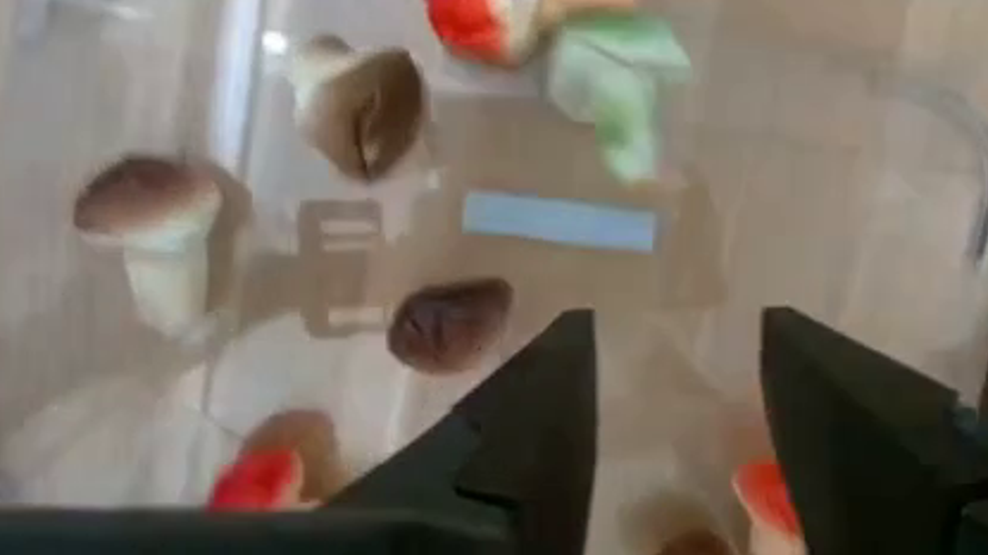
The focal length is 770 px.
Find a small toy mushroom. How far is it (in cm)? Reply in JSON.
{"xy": [148, 203], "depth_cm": 15.0}
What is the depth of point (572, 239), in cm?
18.0
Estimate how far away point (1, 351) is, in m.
0.17
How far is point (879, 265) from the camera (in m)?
0.19
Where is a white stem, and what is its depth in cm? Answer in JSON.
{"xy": [170, 275], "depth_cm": 15.5}
